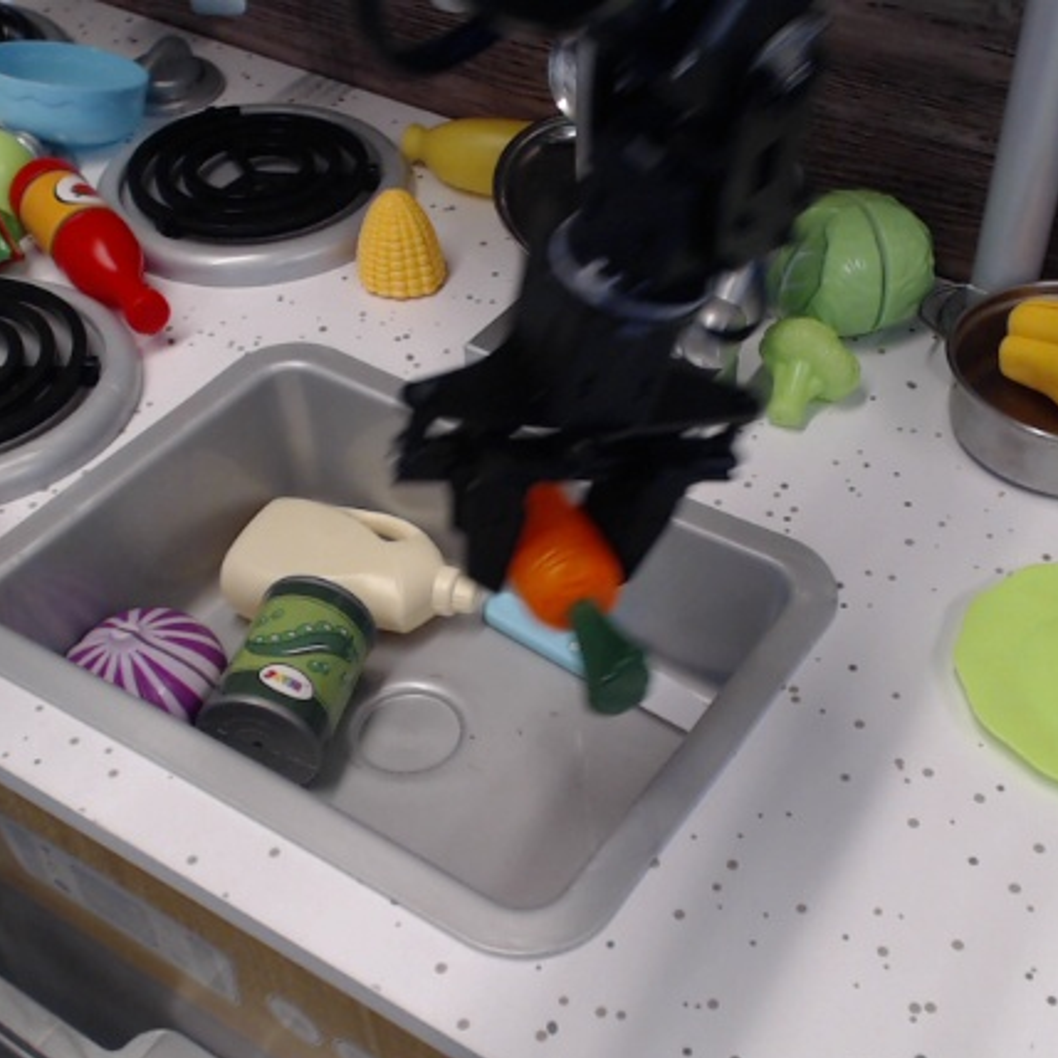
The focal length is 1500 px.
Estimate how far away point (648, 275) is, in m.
0.356
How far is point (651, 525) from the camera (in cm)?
42.9
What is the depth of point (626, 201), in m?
0.352
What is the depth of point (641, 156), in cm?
34.3
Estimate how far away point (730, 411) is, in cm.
41.5
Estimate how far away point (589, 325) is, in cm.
36.9
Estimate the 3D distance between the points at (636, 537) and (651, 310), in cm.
8.9
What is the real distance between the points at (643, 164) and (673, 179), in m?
0.009
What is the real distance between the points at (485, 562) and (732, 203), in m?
0.132
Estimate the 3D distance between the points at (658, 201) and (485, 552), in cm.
11.8
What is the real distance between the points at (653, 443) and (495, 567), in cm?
5.7
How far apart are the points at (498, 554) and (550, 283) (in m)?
0.078
